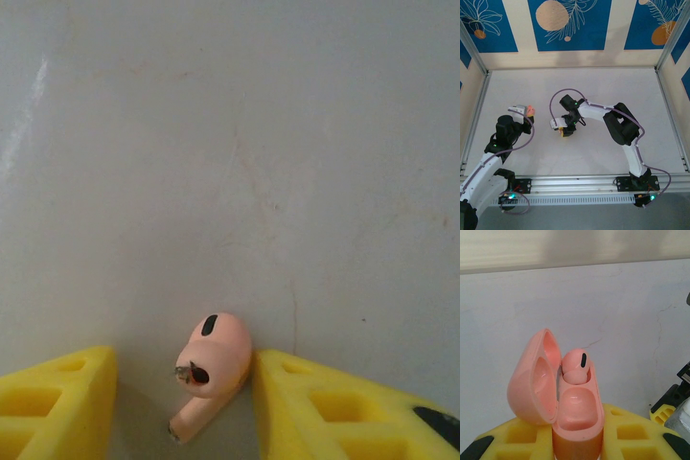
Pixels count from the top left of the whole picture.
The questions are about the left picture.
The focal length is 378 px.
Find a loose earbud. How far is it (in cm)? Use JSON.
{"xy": [211, 364], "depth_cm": 8.1}
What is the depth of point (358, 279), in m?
0.10
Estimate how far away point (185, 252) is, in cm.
9.7
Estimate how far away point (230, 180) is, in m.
0.10
